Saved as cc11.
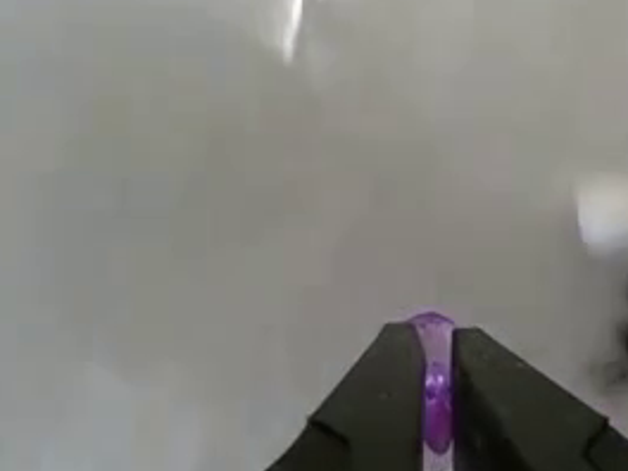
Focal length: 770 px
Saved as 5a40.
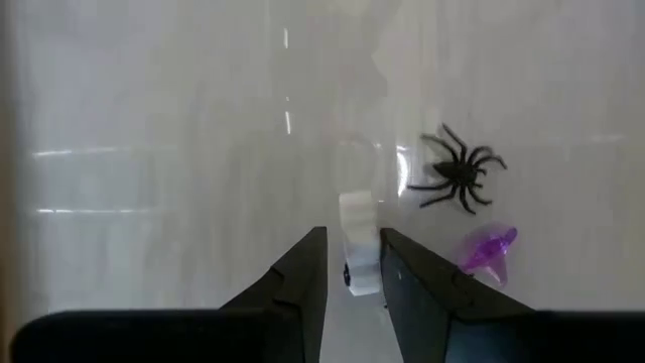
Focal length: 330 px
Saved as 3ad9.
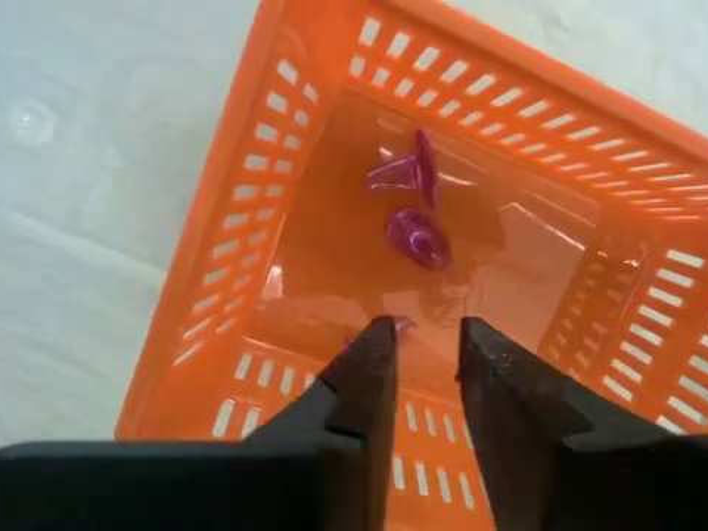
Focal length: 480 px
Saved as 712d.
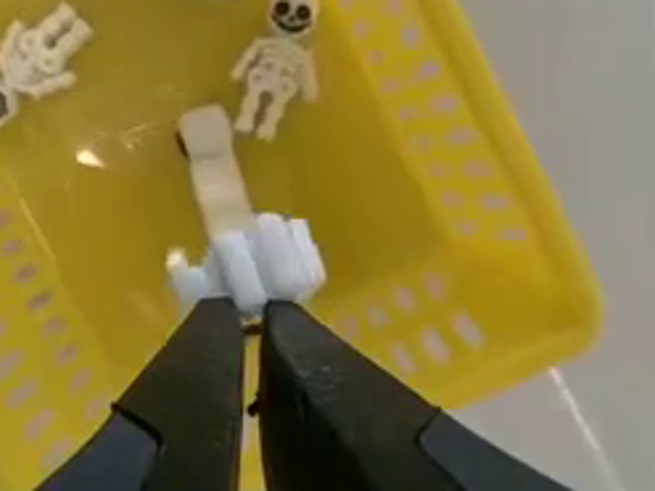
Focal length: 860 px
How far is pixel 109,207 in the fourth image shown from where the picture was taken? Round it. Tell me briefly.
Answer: Looks like 20 centimeters.
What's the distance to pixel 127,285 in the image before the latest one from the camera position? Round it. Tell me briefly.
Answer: Roughly 15 centimeters from the viewpoint.
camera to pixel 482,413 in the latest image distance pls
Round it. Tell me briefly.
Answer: 22 centimeters.
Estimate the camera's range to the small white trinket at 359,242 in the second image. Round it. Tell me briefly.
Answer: 11 centimeters or so.
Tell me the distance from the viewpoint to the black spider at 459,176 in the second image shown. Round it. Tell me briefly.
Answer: 12 centimeters from the camera.
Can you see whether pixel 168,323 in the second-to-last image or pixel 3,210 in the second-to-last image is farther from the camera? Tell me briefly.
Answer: Pixel 3,210 in the second-to-last image, by depth.
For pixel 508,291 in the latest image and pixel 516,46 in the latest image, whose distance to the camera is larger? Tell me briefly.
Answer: Pixel 516,46 in the latest image is farther.
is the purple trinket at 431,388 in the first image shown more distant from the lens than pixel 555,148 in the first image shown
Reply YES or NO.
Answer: NO
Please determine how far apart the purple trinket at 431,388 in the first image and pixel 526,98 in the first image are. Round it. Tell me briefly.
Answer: roughly 7 centimeters
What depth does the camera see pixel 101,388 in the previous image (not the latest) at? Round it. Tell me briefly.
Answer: About 16 centimeters from the camera.
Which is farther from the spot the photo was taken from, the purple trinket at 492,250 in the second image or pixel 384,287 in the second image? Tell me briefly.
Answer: The purple trinket at 492,250 in the second image is farther.
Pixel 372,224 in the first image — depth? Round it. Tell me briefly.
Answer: Estimated at 14 centimeters.
